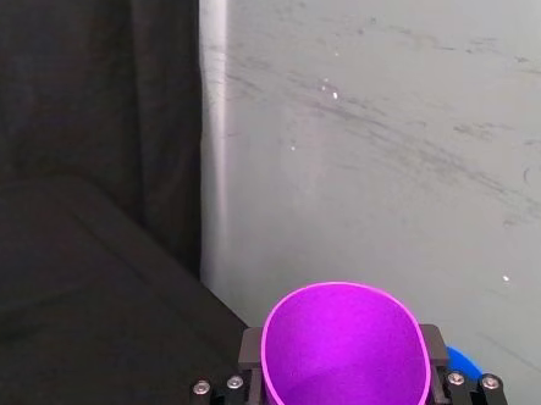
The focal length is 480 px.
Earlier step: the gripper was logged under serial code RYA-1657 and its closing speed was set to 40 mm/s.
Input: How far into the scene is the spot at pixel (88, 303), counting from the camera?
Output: 53.4cm.
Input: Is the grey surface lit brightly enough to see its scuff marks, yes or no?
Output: Yes
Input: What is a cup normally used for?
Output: A cup is normally used for holding drinks.
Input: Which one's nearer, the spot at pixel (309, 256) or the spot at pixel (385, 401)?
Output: The spot at pixel (385, 401).
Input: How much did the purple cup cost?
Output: The photo can't show what the cup cost, so I can't tell.
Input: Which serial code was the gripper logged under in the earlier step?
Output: The gripper was logged under serial code RYA-1657.
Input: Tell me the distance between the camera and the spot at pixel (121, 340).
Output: 48.6cm.
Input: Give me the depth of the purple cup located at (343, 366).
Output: 17.2cm.
